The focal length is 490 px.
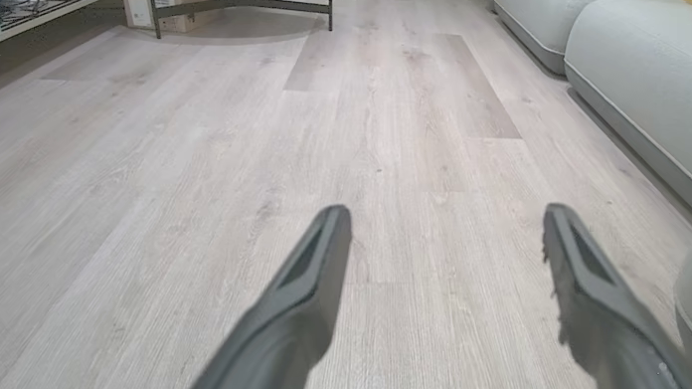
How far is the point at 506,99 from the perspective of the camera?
1.57 m

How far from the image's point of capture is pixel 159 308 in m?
0.85

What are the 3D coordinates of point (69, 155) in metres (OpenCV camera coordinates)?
(-0.630, -0.095, 1.276)

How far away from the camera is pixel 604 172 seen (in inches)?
45.45

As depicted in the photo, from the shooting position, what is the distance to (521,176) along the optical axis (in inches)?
45.16

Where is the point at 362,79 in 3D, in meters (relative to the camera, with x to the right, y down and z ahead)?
(0.056, -0.409, 1.719)

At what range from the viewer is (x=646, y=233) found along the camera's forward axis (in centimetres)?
93.7

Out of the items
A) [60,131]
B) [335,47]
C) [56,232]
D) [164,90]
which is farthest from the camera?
[335,47]

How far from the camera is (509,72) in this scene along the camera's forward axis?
1.80 meters

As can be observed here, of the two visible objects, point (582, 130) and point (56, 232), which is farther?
point (582, 130)

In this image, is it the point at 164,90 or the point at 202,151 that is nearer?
the point at 202,151

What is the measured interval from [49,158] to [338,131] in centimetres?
66.0

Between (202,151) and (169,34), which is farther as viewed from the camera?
(169,34)

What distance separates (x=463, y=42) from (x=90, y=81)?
1.44 metres

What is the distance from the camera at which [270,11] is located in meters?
2.52

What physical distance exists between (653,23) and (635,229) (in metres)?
0.64

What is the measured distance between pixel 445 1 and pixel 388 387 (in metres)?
2.75

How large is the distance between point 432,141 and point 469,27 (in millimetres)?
1348

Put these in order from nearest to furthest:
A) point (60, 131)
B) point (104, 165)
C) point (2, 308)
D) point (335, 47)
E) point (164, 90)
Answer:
point (2, 308)
point (104, 165)
point (60, 131)
point (164, 90)
point (335, 47)

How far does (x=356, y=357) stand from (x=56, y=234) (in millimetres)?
632

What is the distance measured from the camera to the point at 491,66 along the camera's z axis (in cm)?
186.0

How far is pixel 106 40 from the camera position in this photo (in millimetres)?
2044

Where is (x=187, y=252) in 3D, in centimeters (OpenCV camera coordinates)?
(-27.7, 10.0, 96.3)
